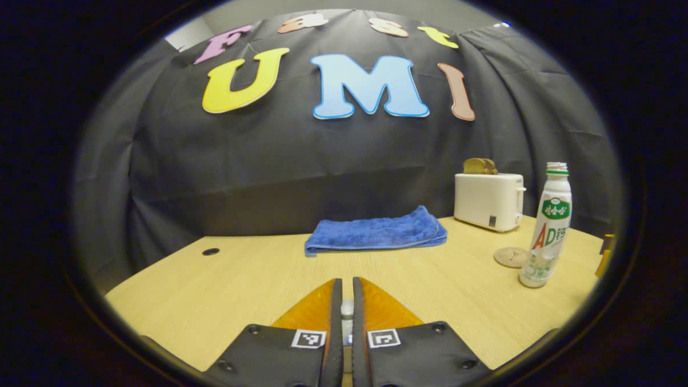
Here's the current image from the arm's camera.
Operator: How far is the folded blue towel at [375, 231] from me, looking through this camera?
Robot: 467 mm.
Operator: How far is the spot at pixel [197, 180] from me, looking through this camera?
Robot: 498 mm.
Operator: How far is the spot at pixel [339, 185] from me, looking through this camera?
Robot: 556 mm.
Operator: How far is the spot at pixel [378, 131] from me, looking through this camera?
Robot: 540 mm.
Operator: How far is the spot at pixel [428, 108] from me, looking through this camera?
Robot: 546 mm.
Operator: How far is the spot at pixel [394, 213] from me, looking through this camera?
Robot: 584 mm.
